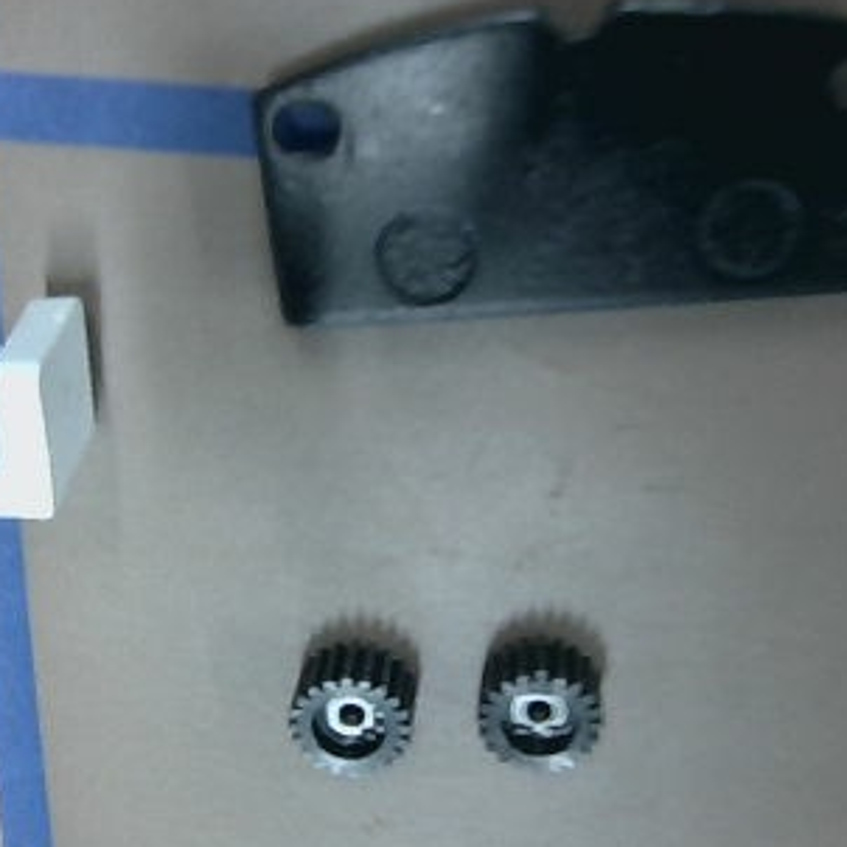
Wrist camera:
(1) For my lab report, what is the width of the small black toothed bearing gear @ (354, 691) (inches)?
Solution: I'd estimate 0.8 in.
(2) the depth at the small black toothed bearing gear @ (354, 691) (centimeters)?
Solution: About 21.8 cm.
